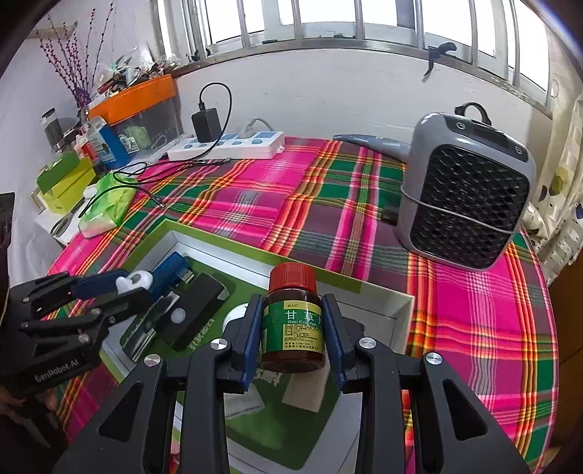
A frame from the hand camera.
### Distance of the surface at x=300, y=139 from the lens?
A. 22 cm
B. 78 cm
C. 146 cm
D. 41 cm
D.

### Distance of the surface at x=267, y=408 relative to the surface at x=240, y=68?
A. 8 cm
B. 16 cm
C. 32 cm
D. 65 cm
D.

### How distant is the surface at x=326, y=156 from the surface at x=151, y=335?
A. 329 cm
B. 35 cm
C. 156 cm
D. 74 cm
B.

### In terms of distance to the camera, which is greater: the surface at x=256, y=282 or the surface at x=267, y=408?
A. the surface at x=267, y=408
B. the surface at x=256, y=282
B.

